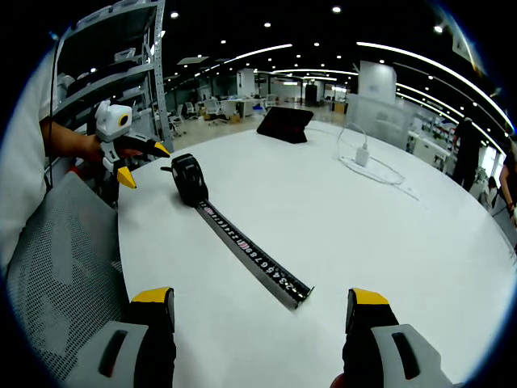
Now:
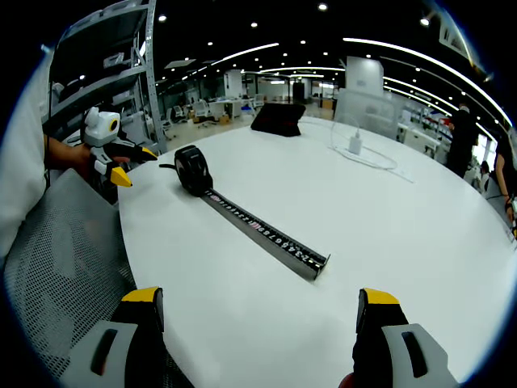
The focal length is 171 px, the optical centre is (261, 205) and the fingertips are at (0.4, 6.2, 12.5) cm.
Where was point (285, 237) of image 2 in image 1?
[272, 261]
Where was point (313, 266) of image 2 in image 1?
[295, 296]
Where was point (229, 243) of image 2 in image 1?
[217, 258]
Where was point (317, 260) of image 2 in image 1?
[301, 290]
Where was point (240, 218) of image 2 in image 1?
[229, 236]
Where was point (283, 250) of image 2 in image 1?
[267, 276]
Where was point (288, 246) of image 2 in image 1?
[273, 272]
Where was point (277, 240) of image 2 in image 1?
[263, 264]
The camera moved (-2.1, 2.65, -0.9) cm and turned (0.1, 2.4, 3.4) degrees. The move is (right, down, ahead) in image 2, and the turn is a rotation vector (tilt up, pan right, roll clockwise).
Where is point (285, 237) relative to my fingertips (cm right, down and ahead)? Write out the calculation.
Same point in image 1: (272, 261)
Lens distortion: small
Without the rotation = (272, 261) rotated by (-0.1, -2.4, -3.4) degrees = (268, 261)
Shift in y = 261 - 237 = 24 px
Pixels from centre = 261 - 205 = 56 px
Depth = (focal length * move down - pixels from centre * move ahead) / shift = (171 * 2.65 - 56 * (-0.9)) / 24 = (453.15 - (-50.4)) / 24 = 503.55 / 24 = 21.0 cm
Right of the camera = (x - centre x) * depth / focal length = (285 - 261) * 21.0 / 171 = 2.9 cm
Down from the camera = (y - centre y) * depth / focal length = (237 - 205) * 21.0 / 171 = 3.9 cm
From the fingertips = (right, down, depth) - fingertips = (2.9, 3.9, 21.0) - (0.4, 6.2, 12.5) = (2.5, -2.3, 8.5) cm
If I closed now, would that point be between the fingertips? no
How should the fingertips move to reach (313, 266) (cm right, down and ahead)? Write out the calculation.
Same point in image 1: (295, 296)
Lens distortion: too large to triangulate
Depth: about 16.6 cm
Right of the camera: about 5.4 cm
Down from the camera: about 6.3 cm
From the fingertips = (right, down, depth) - fingertips = (5.4, 6.3, 16.6) - (0.4, 6.2, 12.5) = (5.0, 0.1, 4.1) cm
If I closed now, would that point be between the fingertips? no
